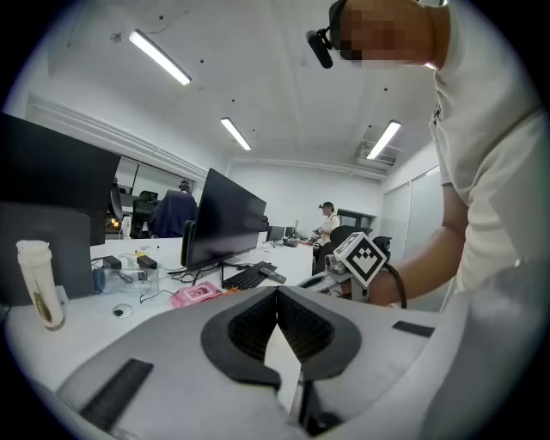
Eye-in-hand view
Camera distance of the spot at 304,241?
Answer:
9.2ft
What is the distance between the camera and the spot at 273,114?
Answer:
8.6ft
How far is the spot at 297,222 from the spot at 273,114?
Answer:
9.0ft
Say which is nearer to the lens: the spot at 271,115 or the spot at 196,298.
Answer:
The spot at 196,298
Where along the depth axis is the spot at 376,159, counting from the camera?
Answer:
8.7ft
